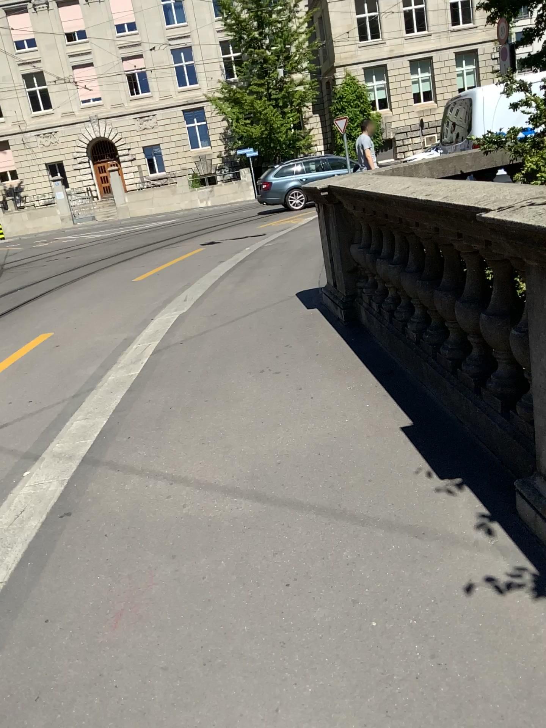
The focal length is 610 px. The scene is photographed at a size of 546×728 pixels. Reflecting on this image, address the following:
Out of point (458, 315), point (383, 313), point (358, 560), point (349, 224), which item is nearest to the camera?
point (358, 560)

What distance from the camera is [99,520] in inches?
104

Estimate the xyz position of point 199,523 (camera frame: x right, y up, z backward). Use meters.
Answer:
(-0.31, -0.66, -2.47)

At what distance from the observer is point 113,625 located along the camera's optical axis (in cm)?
199

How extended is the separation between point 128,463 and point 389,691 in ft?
6.21

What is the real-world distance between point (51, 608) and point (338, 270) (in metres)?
3.41

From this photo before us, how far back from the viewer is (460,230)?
7.61ft

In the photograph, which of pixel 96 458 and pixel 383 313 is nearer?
pixel 96 458

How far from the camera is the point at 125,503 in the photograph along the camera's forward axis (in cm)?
273

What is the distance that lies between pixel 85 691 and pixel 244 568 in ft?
2.06

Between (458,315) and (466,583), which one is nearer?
(466,583)

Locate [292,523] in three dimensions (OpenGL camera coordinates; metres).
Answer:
(0.07, -0.62, -2.34)

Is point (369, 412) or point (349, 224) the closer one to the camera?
point (369, 412)

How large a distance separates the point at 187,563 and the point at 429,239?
1788mm

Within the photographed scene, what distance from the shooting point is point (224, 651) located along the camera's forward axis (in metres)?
1.79

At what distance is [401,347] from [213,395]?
47.3 inches

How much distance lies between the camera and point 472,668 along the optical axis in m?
1.58

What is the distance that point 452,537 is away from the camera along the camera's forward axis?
2.08 meters

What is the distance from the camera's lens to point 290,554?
216 centimetres

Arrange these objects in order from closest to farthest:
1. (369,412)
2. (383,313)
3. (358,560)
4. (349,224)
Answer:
1. (358,560)
2. (369,412)
3. (383,313)
4. (349,224)

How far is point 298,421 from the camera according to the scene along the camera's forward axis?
3.22 m

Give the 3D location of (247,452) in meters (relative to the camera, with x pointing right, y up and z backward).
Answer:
(-0.13, -0.45, -2.99)

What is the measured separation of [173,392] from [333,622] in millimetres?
2380
